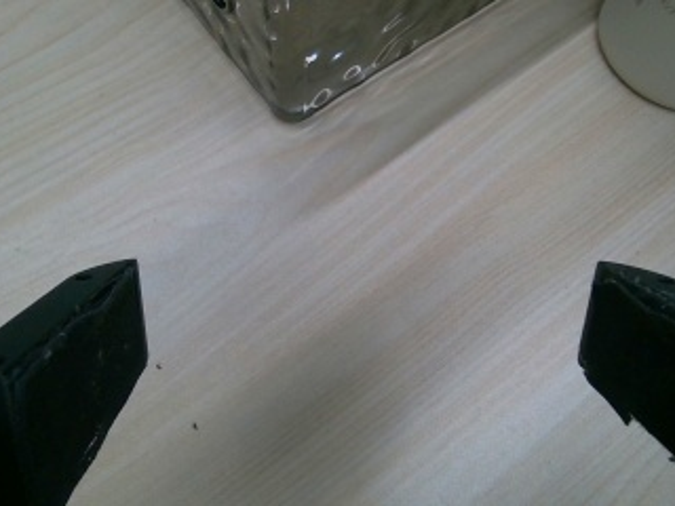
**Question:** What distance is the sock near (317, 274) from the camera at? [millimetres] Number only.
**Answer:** no sock visible

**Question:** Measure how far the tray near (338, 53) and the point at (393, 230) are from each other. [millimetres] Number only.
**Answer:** 68

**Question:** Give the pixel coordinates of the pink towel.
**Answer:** not in the image

